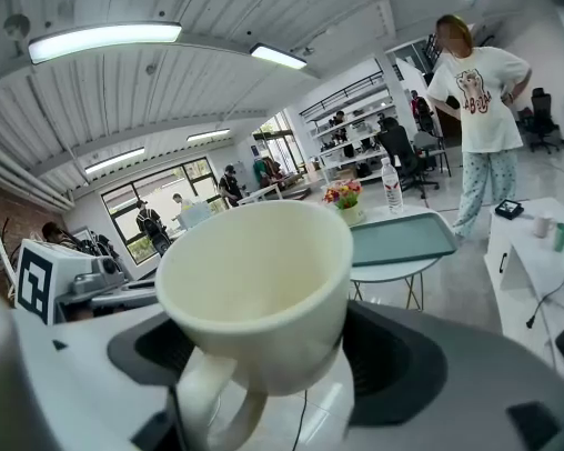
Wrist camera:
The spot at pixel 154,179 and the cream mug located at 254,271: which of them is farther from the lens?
the spot at pixel 154,179
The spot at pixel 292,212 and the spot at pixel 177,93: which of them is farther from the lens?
the spot at pixel 177,93
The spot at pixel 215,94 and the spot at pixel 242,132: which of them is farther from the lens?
the spot at pixel 242,132
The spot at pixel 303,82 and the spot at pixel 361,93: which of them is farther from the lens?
the spot at pixel 303,82
